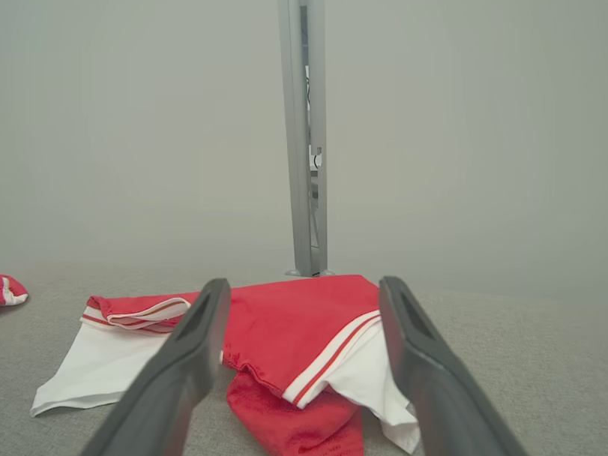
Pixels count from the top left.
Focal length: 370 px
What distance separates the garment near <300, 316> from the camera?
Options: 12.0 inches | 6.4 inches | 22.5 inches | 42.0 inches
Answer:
12.0 inches
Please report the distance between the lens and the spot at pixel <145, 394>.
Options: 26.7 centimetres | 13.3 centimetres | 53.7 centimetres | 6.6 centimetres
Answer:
6.6 centimetres
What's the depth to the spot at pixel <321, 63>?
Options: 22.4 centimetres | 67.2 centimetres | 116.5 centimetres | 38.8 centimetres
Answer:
67.2 centimetres
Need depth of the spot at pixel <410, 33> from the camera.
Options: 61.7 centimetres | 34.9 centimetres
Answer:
61.7 centimetres
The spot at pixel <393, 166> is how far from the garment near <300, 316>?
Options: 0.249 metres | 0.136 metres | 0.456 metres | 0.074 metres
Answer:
0.456 metres
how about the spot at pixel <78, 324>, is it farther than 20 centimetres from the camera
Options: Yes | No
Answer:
Yes
